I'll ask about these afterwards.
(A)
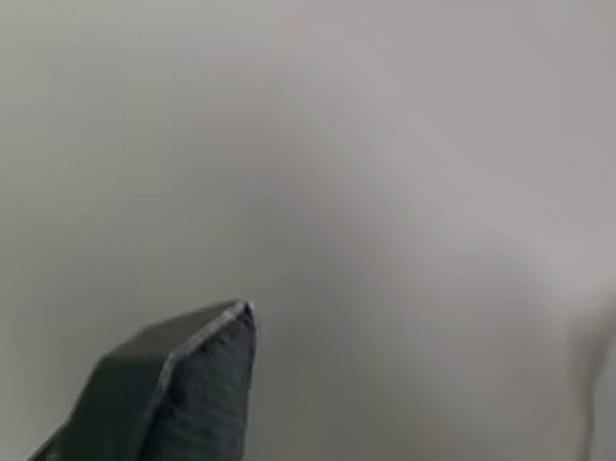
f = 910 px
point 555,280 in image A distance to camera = 18.7 cm.
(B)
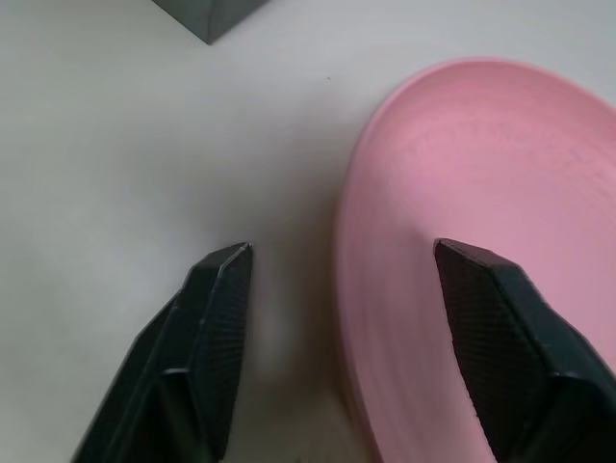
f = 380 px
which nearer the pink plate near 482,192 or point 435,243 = Point 435,243.
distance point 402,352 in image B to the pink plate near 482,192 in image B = 7.9 cm.
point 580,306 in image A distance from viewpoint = 18.5 cm.
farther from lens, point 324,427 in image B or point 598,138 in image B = Point 598,138 in image B.
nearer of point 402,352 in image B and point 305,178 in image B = Point 402,352 in image B.
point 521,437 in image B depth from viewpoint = 6.3 cm.
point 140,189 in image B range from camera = 10.3 cm.
